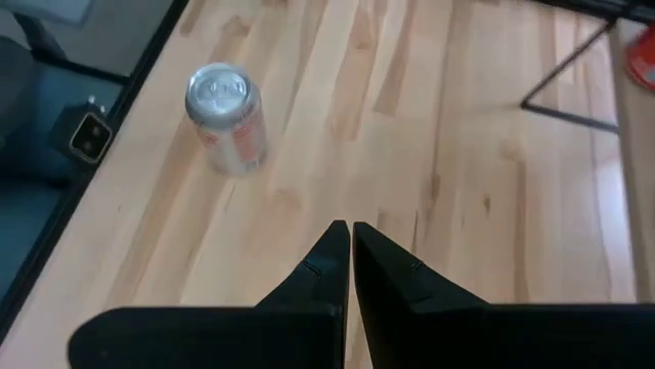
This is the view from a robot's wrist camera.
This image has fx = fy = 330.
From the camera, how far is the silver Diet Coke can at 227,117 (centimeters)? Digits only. 27.7
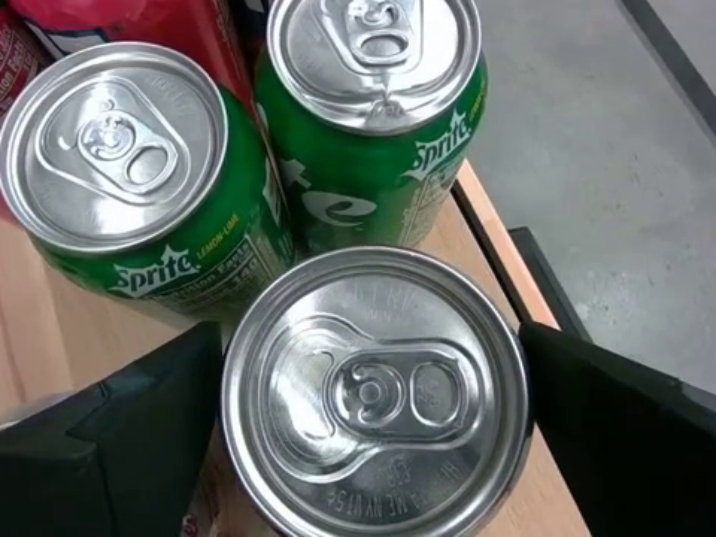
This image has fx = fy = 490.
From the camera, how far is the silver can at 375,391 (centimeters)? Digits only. 9.2
